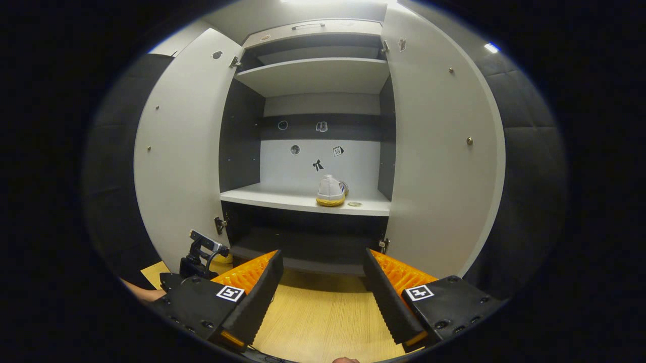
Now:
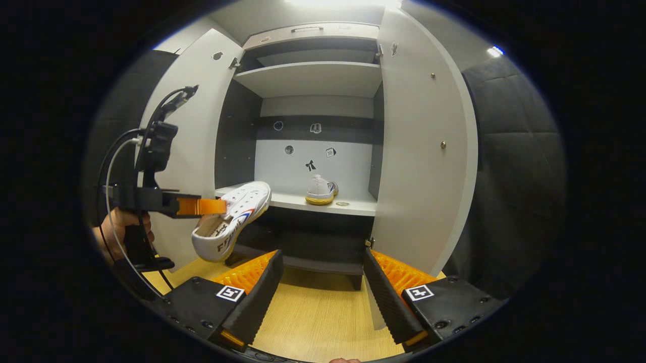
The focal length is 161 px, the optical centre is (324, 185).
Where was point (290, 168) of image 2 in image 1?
[297, 168]
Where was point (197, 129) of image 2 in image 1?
[198, 131]
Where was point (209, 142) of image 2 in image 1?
[212, 144]
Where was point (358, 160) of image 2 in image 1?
[366, 158]
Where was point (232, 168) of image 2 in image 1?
[236, 170]
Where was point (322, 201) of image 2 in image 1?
[334, 202]
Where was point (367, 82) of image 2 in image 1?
[373, 78]
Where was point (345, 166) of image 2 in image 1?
[353, 164]
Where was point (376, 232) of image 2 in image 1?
[391, 233]
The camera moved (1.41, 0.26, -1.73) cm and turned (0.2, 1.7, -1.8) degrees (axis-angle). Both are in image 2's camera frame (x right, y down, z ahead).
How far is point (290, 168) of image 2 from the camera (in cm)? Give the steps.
In image 1: (297, 168)
Lens distortion: small
Without the rotation = (297, 168) rotated by (-0.2, -1.7, 1.8) degrees = (293, 168)
Shift in x = 293 - 290 = 3 px, too small to triangulate
Estimated depth ≈ 63.7 cm
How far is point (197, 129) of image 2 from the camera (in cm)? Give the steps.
In image 1: (198, 131)
Lens distortion: too large to triangulate
Estimated depth ≈ 28.8 cm
